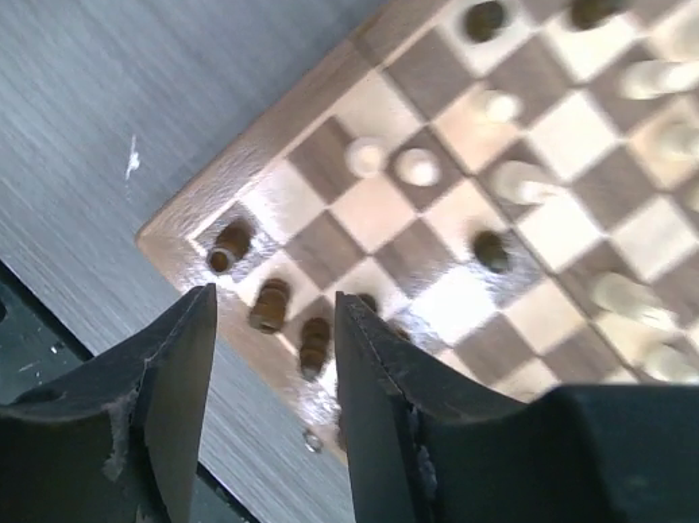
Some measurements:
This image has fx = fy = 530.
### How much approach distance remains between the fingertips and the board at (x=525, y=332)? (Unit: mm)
46

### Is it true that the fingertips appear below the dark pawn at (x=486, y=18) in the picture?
yes

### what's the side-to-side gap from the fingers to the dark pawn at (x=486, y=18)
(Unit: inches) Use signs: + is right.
3.1

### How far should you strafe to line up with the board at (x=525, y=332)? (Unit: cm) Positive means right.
11.8

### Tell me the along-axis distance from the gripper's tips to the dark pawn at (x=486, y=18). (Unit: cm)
11.1

